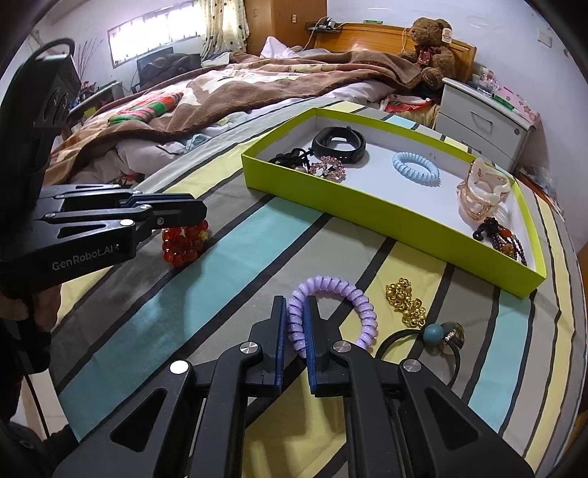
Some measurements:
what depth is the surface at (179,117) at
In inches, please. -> about 19.4 in
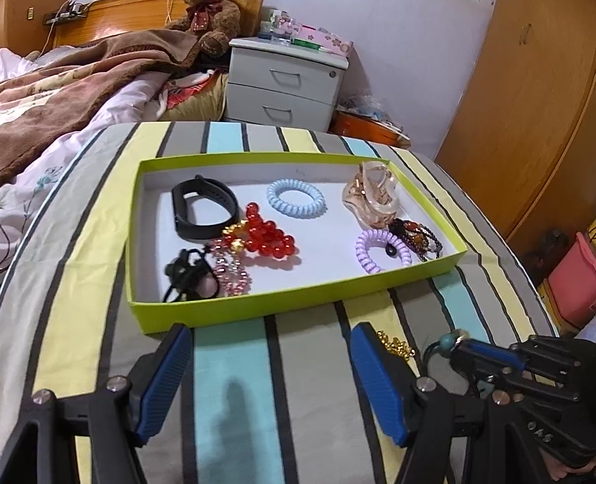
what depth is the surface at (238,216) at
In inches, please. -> about 8.5 in
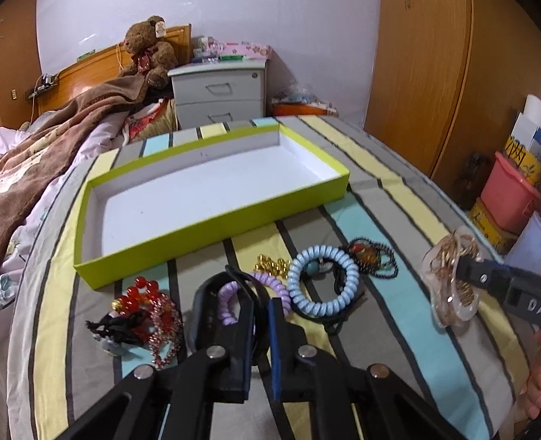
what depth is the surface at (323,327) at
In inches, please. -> about 5.9 in
